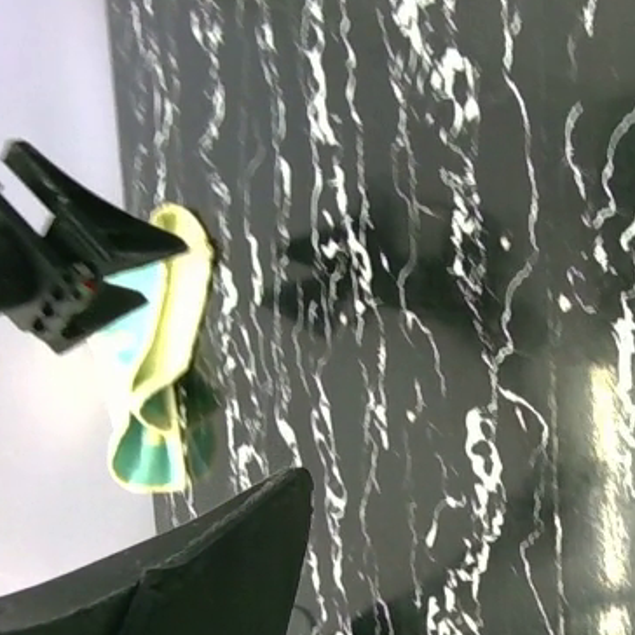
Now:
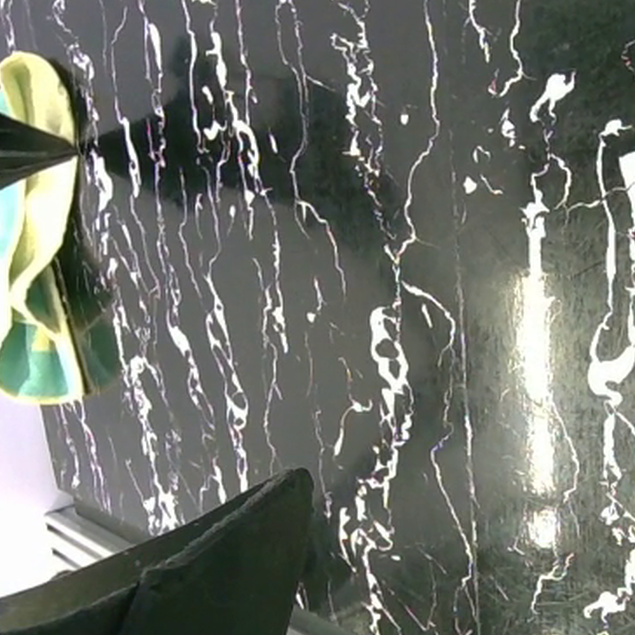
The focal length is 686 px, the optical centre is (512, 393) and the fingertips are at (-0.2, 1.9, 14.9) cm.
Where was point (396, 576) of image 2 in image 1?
out of view
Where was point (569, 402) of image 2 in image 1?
out of view
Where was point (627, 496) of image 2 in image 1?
out of view
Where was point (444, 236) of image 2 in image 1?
[539, 348]
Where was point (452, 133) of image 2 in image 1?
[549, 258]
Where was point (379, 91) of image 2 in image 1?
[484, 220]
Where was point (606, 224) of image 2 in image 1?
out of view
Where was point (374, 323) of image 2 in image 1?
[470, 424]
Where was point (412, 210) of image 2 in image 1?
[510, 324]
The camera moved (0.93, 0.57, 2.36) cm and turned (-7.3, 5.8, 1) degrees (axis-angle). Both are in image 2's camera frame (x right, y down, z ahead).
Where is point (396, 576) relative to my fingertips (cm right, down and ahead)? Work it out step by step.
Same point in image 1: out of view, so can't triangulate
Depth ≈ 38.2 cm
Right of the camera = (x - centre x) · depth / focal length = (396 - 512) · 38.2 / 686 = -6.5 cm
Down from the camera = (y - centre y) · depth / focal length = (576 - 393) · 38.2 / 686 = 10.2 cm
From the fingertips = (right, down, depth) - fingertips = (-6.5, 10.2, 38.2) - (-0.2, 1.9, 14.9) = (-6.3, 8.3, 23.3) cm
Would closing now pinch that exact spot? no
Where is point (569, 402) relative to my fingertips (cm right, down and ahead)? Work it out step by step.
Same point in image 1: out of view, so can't triangulate
Depth ≈ 28.4 cm
Right of the camera = (x - centre x) · depth / focal length = (569 - 512) · 28.4 / 686 = 2.4 cm
Down from the camera = (y - centre y) · depth / focal length = (402 - 393) · 28.4 / 686 = 0.4 cm
From the fingertips = (right, down, depth) - fingertips = (2.4, 0.4, 28.4) - (-0.2, 1.9, 14.9) = (2.6, -1.5, 13.5) cm
Would closing now pinch that exact spot? no
